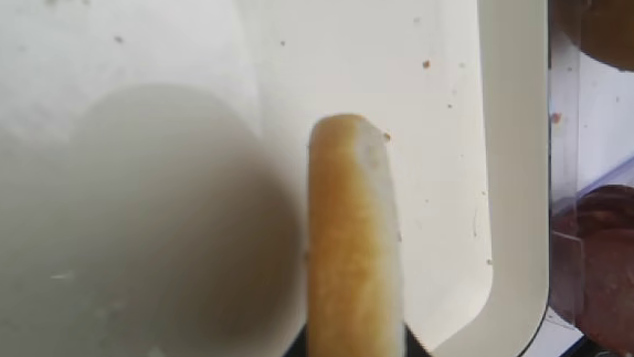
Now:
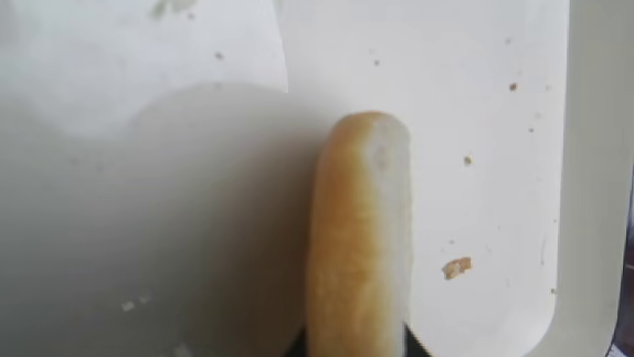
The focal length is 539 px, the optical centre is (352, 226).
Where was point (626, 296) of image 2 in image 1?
[558, 263]
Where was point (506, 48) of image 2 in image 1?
[415, 27]
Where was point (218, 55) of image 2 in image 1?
[116, 39]
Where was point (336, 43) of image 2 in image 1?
[238, 25]
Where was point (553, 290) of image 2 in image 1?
[489, 261]
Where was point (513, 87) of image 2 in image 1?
[426, 65]
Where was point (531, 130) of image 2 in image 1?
[450, 107]
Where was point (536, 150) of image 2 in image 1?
[456, 126]
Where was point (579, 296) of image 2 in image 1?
[513, 265]
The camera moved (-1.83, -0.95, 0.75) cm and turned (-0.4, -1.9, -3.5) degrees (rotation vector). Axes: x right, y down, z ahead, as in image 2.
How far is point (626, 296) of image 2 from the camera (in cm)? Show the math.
Match in image 1: (558, 263)
Lens distortion: small
With the camera's turn undone = (558, 263) rotated by (0.4, 1.9, 3.5) degrees = (576, 273)
Disparity in x = 576 − 626 = -50 px
Pixels from centre = 576 − 352 = 224 px
Depth = (focal length × move right − pixels from centre × move ahead) ÷ disparity = (539 × (-1.83) − 224 × 0.75) ÷ (-50) = (-986.37 − 168) ÷ (-50) = -1154.37 ÷ (-50) = 23.1 cm
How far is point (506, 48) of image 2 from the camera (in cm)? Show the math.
Match in image 1: (415, 27)
Lens distortion: small
With the camera's turn undone = (415, 27) rotated by (0.4, 1.9, 3.5) degrees = (446, 27)
Disparity in x = 446 − 506 = -60 px
Pixels from centre = 446 − 352 = 94 px
Depth = (focal length × move right − pixels from centre × move ahead) ÷ disparity = (539 × (-1.83) − 94 × 0.75) ÷ (-60) = (-986.37 − 70.5) ÷ (-60) = -1056.87 ÷ (-60) = 17.6 cm
